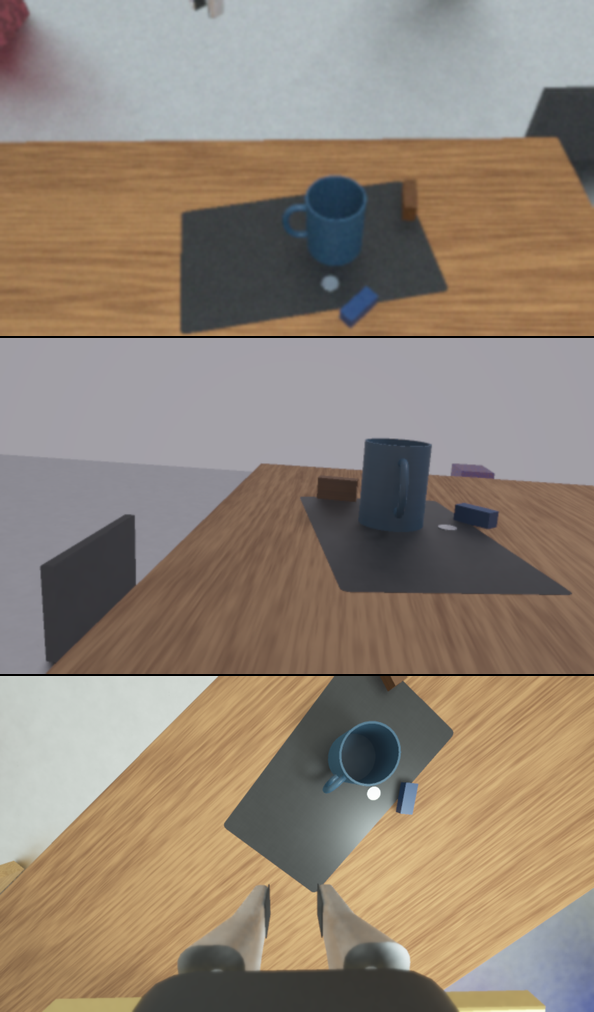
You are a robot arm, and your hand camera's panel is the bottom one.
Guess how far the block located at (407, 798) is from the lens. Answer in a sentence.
Looking through the camera, the block located at (407, 798) is about 49.8 centimeters away.
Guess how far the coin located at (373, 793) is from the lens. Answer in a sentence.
Looking through the camera, the coin located at (373, 793) is about 51.4 centimeters away.
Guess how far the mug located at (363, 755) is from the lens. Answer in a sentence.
Looking through the camera, the mug located at (363, 755) is about 49.5 centimeters away.
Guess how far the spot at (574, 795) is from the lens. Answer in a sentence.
Looking through the camera, the spot at (574, 795) is about 53.2 centimeters away.
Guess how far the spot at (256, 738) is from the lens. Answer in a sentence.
Looking through the camera, the spot at (256, 738) is about 48.5 centimeters away.
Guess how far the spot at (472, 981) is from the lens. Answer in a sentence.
Looking through the camera, the spot at (472, 981) is about 154.8 centimeters away.
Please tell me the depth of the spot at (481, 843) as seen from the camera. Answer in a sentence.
The distance between the lens and the spot at (481, 843) is 54.9 centimeters.
